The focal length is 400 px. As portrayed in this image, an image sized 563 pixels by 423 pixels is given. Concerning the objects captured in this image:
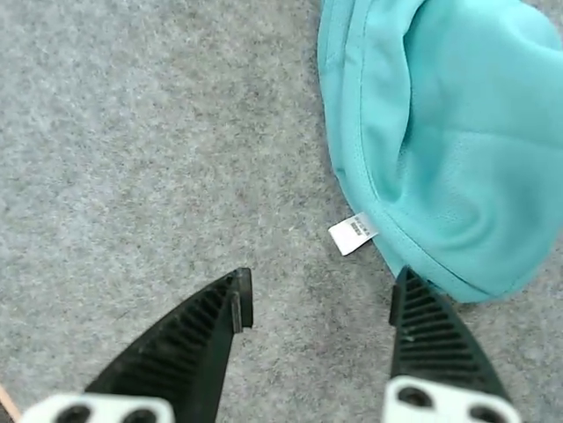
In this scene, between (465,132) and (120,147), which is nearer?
(465,132)

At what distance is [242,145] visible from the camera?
0.18 meters

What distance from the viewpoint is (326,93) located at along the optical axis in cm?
16.3

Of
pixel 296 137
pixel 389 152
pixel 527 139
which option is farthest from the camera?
pixel 296 137

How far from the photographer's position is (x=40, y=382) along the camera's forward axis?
0.615ft

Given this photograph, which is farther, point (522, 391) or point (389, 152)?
point (522, 391)

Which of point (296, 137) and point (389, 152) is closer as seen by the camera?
point (389, 152)

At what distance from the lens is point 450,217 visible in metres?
0.15

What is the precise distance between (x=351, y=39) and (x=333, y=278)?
9.8 centimetres

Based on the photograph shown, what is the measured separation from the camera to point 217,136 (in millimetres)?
176

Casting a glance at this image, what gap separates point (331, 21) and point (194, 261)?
4.50 inches

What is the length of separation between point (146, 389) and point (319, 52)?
13.5 cm

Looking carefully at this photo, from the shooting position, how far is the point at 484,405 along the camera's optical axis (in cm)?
7.3

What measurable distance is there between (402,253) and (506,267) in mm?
34

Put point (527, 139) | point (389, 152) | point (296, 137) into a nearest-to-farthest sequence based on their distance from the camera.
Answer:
point (527, 139) → point (389, 152) → point (296, 137)

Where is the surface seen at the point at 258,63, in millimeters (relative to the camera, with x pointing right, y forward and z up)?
(-6, 173, 62)

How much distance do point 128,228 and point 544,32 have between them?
0.17 m

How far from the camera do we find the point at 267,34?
172 mm

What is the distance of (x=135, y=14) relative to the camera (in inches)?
6.83

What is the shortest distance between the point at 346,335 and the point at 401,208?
65 millimetres

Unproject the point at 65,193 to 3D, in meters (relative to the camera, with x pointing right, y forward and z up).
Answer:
(-0.093, 0.180, 0.007)

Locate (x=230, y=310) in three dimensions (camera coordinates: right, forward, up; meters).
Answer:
(-0.012, 0.115, -0.029)

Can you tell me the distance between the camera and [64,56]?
17.6cm
